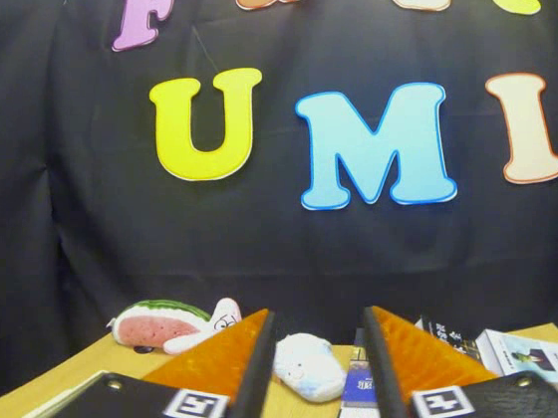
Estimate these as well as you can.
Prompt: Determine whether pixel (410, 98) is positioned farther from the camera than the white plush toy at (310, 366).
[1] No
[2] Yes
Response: 2

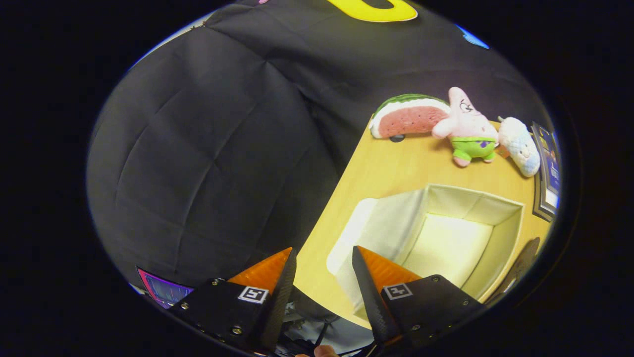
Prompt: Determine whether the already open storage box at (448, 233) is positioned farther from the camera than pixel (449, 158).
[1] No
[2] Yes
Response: 1

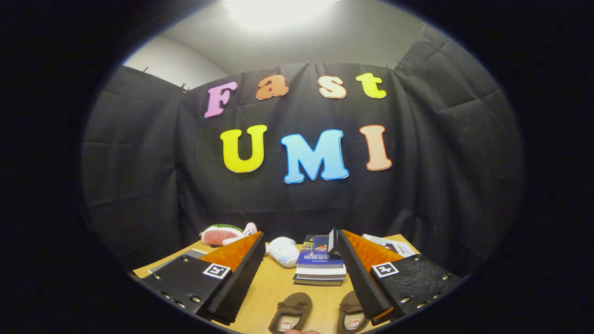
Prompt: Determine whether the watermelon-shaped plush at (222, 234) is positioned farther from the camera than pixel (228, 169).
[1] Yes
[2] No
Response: 2

